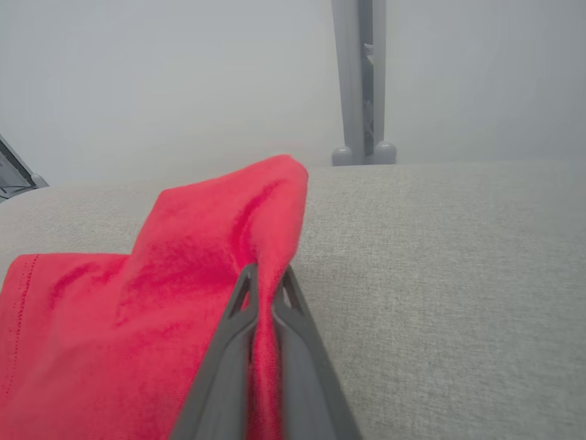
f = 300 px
[request] By how much does the camera's distance to the point at [210, 62] exceed its distance to the point at [389, 306]?
[reply] Approximately 37.8 cm.
[request] Find the depth of the point at [209, 204].
[reply] Approximately 13.2 cm.
[request] Estimate the true distance between the point at [491, 366] and the point at [209, 204].
[reply] Approximately 14.2 cm.
[request] What's the z-distance of the point at [234, 226] from the camera?
[reply] Approximately 12.2 cm.
[request] What is the distance between the camera and the point at [378, 317]?
[reply] Approximately 16.4 cm.
[request] how far is it the point at [446, 398] to the point at [210, 62]
[reply] Approximately 59.1 cm.
[request] What's the camera's distance to the point at [446, 398]?
[reply] Approximately 12.6 cm.
